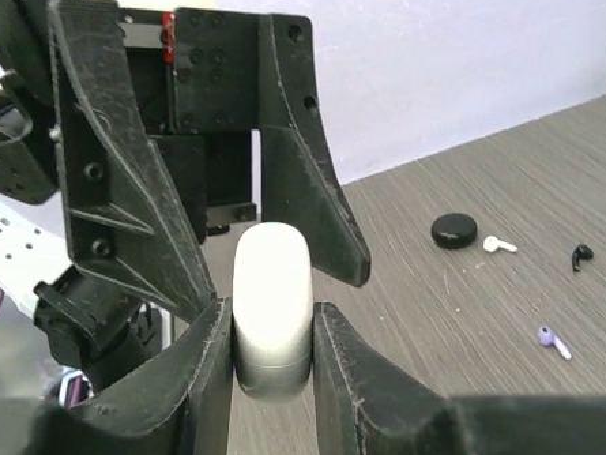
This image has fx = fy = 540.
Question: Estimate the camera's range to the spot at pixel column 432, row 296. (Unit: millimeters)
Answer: About 540 millimeters.

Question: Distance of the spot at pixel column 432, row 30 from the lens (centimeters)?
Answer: I'd estimate 73.4 centimeters.

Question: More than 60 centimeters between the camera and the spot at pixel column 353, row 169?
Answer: yes

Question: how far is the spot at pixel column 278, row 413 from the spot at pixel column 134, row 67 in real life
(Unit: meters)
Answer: They're about 0.352 meters apart.

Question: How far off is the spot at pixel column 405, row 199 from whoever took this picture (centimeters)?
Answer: I'd estimate 68.9 centimeters.

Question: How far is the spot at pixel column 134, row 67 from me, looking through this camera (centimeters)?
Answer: I'd say 20.1 centimeters.

